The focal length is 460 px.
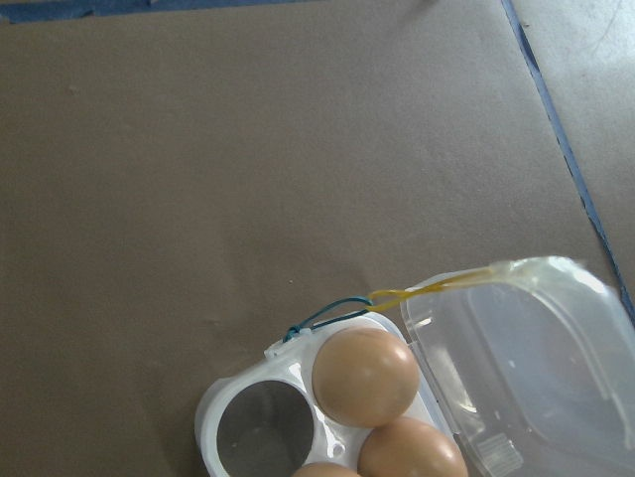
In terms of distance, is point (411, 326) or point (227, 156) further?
point (227, 156)

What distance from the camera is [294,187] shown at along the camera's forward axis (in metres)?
0.255

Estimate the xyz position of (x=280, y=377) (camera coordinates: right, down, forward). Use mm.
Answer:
(-16, 59, 200)

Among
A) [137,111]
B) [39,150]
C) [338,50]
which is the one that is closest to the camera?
[39,150]

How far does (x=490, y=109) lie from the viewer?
1.069 feet

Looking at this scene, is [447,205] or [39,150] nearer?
[39,150]

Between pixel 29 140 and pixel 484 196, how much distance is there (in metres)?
0.262

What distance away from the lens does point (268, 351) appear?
0.661 feet

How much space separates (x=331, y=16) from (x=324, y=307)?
0.180 m

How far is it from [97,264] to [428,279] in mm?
179

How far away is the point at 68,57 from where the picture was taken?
22.1cm

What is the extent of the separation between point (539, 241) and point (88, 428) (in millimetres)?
290

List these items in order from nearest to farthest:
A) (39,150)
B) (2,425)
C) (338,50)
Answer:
(2,425)
(39,150)
(338,50)

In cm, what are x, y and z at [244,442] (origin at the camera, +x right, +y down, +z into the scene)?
(-3.4, 9.4, 21.5)

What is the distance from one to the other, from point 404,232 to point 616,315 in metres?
0.154

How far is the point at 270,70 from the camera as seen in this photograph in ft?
0.864

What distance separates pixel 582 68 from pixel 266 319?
0.337 meters

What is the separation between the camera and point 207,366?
21.8 centimetres

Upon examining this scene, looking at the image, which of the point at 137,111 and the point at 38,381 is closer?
the point at 38,381

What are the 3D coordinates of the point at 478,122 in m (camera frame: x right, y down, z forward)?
(0.111, -0.082, 0.319)

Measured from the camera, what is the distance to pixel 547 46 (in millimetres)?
365

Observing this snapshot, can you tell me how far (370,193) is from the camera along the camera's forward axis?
273 millimetres

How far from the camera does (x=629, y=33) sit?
418mm
